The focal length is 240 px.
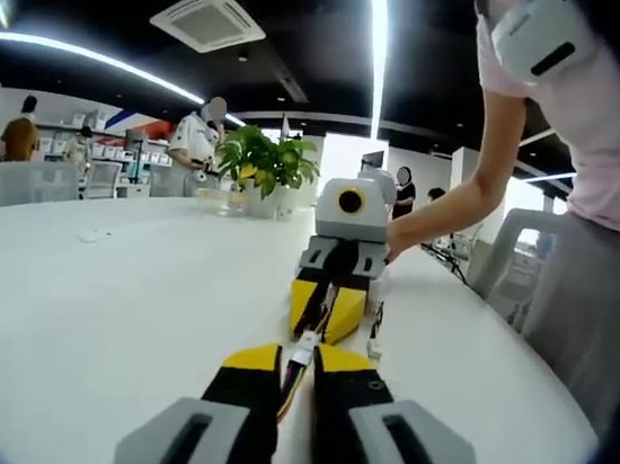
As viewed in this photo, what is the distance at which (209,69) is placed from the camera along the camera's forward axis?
10.657ft

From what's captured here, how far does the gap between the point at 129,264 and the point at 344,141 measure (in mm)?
5675

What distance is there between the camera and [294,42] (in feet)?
8.192

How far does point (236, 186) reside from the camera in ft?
2.533

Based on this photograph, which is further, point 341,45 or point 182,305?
point 341,45

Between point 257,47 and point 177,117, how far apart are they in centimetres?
360.4

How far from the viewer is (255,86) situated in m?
3.996

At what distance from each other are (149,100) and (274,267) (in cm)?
628.4

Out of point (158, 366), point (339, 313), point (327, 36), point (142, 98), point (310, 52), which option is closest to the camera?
point (158, 366)

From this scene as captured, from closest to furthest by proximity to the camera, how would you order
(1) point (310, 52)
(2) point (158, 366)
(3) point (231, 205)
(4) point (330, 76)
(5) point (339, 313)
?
(2) point (158, 366), (5) point (339, 313), (3) point (231, 205), (1) point (310, 52), (4) point (330, 76)

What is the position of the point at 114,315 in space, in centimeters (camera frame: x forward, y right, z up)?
(12.2, -14.3, -6.2)

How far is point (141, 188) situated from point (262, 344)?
369.9 cm

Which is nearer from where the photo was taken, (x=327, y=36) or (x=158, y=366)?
(x=158, y=366)

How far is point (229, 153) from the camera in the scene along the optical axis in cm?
76.1

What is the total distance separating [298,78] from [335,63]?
874mm

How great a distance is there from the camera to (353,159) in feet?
17.199

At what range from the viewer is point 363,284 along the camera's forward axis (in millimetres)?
187

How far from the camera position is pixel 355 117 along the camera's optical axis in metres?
4.772

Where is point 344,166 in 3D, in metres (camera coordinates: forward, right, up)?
(5.265, 0.792, 1.508)

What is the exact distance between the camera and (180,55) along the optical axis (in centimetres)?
267.5

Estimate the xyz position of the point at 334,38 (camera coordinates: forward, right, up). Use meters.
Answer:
(2.324, 0.346, 2.517)

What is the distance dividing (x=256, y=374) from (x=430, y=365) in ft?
0.433

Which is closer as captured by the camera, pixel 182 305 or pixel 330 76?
pixel 182 305
